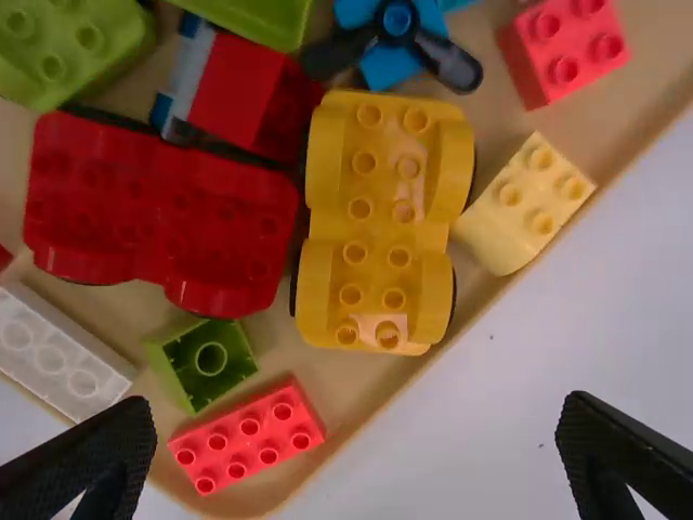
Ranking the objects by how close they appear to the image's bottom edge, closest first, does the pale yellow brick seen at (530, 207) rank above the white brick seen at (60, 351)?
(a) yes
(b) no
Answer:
b
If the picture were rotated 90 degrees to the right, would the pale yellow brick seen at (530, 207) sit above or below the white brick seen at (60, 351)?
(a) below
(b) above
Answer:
a
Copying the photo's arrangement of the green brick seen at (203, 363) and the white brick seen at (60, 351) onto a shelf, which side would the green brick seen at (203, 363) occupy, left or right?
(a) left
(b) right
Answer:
b
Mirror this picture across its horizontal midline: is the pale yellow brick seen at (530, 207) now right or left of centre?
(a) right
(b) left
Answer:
a
